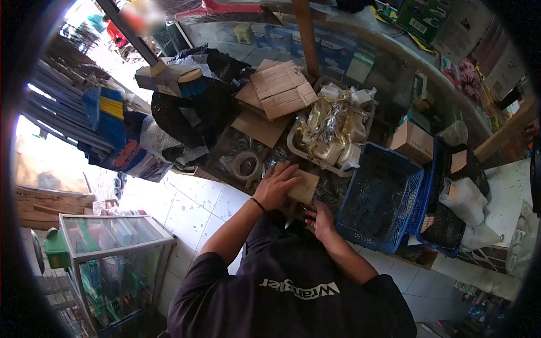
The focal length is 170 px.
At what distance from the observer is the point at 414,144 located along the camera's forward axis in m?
0.387

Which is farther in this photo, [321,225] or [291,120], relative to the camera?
[291,120]

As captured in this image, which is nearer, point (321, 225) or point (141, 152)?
point (321, 225)

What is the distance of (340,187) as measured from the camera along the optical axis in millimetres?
568

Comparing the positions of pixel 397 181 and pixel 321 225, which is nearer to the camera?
pixel 321 225

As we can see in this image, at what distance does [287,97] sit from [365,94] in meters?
0.274

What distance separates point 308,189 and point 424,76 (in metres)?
0.649

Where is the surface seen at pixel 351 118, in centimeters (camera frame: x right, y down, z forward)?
(22.6, -17.4, 50.4)

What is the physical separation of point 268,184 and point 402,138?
0.414 m

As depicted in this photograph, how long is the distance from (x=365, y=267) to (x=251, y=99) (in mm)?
592

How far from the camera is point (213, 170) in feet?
1.968

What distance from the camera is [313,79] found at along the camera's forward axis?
1.806 feet

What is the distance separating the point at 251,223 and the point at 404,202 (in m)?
0.504

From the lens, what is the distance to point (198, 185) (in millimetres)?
1405

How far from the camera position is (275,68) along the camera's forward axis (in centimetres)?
52.4

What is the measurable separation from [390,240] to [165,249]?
1.605 metres

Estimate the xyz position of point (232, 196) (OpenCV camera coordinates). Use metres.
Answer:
(-0.381, 0.193, 1.349)

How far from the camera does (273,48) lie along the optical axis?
53.5 cm

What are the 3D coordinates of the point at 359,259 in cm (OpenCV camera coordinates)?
(20.2, 22.3, 37.1)

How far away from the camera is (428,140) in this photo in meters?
0.392

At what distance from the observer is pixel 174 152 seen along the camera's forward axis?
1.574ft
